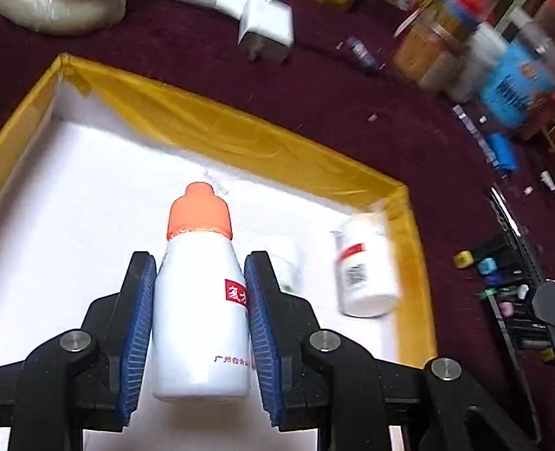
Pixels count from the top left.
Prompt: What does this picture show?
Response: It shows a gripper around a white bottle with an orange cap, above a white tray with a yellow rim on a cluttered dark surface.

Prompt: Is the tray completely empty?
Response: No, there are small white containers in it.

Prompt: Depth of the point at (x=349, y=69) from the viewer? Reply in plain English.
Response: Maybe 43.1 centimeters.

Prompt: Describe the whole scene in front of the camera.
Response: Two black gripper fingers with blue pads are on either side of a white bottle with an orange cap, over a white tray with a yellow rim. Other small white containers are in the tray. The tray sits on a dark surface, with blurry jars, pens and other small items around it.

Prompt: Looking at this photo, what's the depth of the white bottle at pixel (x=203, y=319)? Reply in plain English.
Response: 9.7 centimeters from the camera.

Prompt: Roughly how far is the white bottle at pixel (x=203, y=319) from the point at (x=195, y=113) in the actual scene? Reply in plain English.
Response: About 15.3 centimeters, straight-line.

